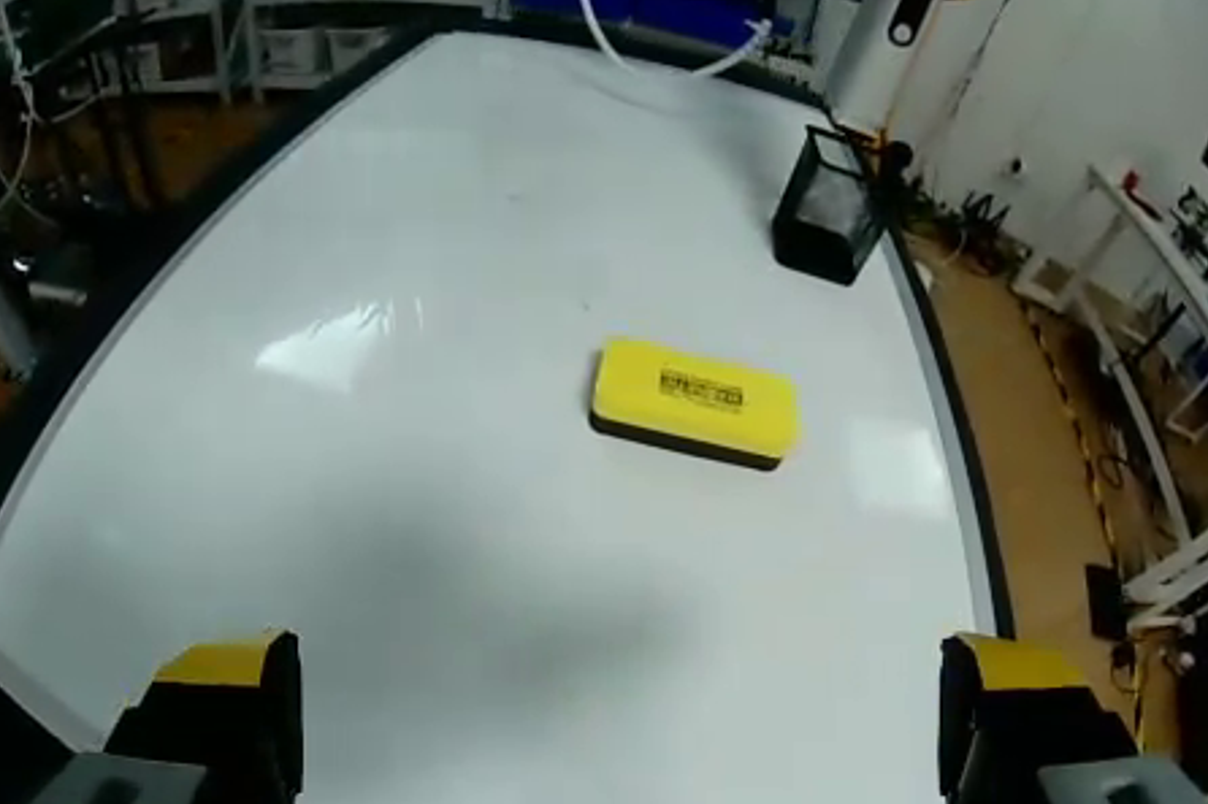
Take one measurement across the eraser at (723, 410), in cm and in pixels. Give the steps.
Actual size ≈ 11.0 cm
Endpoints: (594, 380), (797, 427)
Apparent size = √((797 − 594)² + (427 − 380)²) = 208 px
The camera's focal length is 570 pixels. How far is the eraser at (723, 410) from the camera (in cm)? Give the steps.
Distance from the camera = focal length × actual size / apparent size = 570 × 11.0 / 208 = 30.1 cm
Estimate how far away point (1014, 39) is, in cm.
174.8
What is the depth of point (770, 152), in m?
0.58
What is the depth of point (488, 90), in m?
0.56
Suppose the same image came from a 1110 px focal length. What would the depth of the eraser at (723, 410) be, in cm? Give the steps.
Distance from the camera = focal length × actual size / apparent size = 1110 × 11.0 / 208 = 58.7 cm
